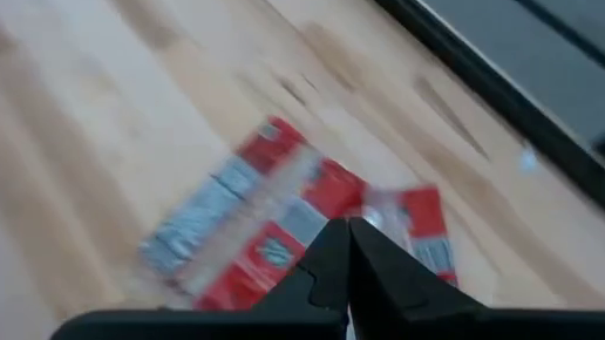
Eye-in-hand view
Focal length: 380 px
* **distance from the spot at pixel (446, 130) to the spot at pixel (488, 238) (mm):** 108
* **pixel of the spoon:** Not in view
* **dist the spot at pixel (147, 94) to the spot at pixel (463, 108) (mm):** 306
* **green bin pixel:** Not in view
